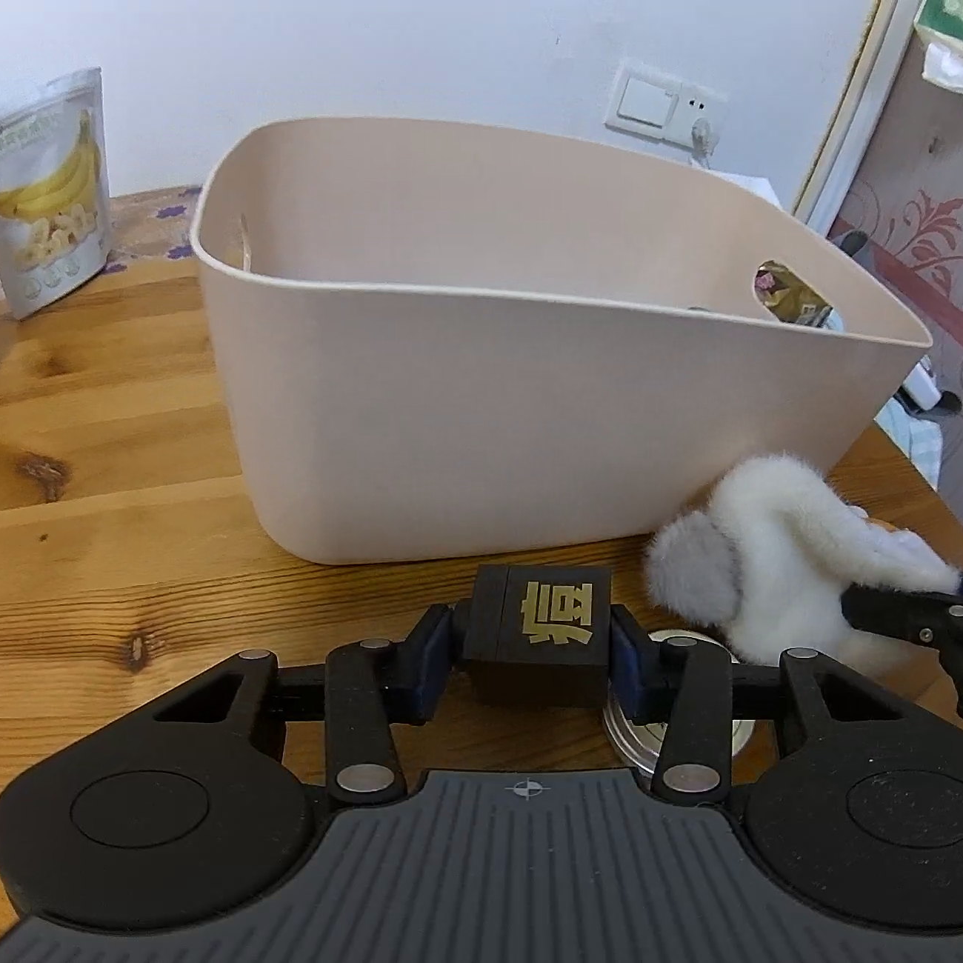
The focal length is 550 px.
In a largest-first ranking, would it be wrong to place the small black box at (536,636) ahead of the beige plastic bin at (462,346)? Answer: yes
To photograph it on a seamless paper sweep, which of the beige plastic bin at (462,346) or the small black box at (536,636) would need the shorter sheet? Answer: the small black box
